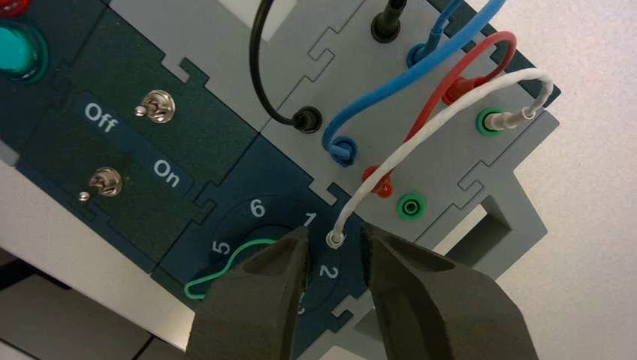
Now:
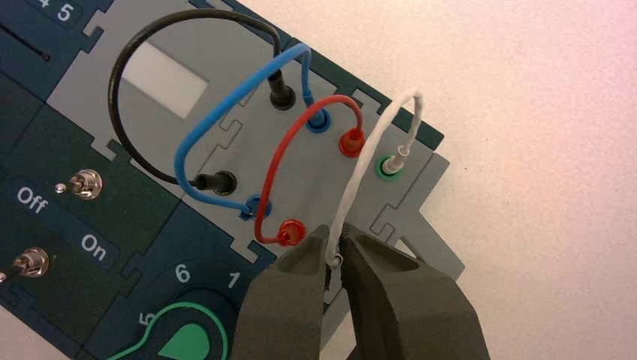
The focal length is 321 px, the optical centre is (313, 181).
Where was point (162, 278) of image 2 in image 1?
[236, 211]
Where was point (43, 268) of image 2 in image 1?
[118, 189]
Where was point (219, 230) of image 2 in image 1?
[299, 169]
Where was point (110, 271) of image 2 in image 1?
[184, 198]
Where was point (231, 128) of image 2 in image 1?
[322, 58]
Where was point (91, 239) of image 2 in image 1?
[163, 165]
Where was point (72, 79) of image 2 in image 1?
out of view
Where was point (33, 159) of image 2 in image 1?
[99, 72]
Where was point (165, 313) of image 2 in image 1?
[246, 248]
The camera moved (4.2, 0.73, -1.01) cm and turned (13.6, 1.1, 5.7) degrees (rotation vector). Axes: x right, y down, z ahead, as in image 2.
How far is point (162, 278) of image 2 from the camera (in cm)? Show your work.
Match in image 1: (236, 211)
Lens distortion: small
Without the rotation = (236, 211) rotated by (-13.6, -1.1, -5.7) degrees = (232, 300)
Shift in x = 232 - 162 = 70 px
Pixels from centre = 232 - 313 = -81 px
Depth = (focal length * move right - pixels from centre * move ahead) / shift = (321 * 4.2 - (-81) * (-1.01)) / 70 = (1348.2 - 81.81) / 70 = 1266.39 / 70 = 18.1 cm
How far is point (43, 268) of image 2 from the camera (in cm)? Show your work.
Match in image 1: (118, 189)
Lens distortion: small
Without the rotation = (118, 189) rotated by (-13.6, -1.1, -5.7) degrees = (107, 289)
Shift in x = 107 - 43 = 64 px
Pixels from centre = 107 - 313 = -206 px
Depth = (focal length * move right - pixels from centre * move ahead) / shift = (321 * 4.2 - (-206) * (-1.01)) / 64 = (1348.2 - 208.06) / 64 = 1140.14 / 64 = 17.8 cm
